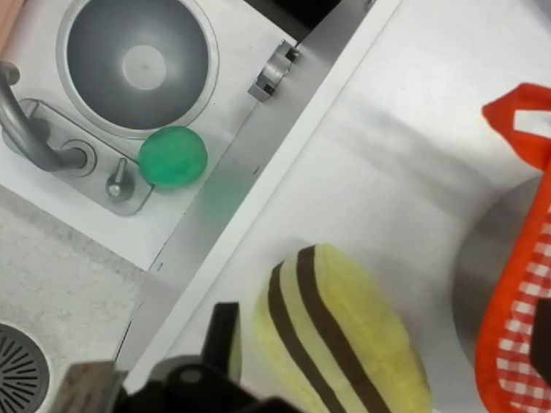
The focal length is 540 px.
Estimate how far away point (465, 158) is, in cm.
23.7
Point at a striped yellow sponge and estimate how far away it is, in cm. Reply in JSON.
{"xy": [332, 335], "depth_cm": 19.1}
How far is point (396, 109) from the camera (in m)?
0.226
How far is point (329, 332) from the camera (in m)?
0.191
